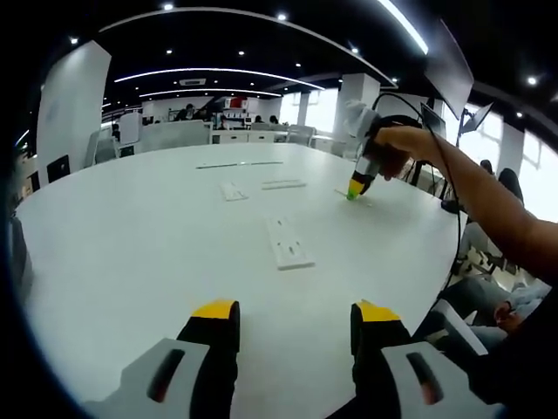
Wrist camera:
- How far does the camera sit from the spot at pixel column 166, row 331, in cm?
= 9.6
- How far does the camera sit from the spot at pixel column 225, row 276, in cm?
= 16.2
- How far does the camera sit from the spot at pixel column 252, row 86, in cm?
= 557.7
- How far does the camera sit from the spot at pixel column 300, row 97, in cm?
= 575.2
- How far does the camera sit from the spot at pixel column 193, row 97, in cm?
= 521.7
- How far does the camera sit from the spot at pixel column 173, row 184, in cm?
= 35.8
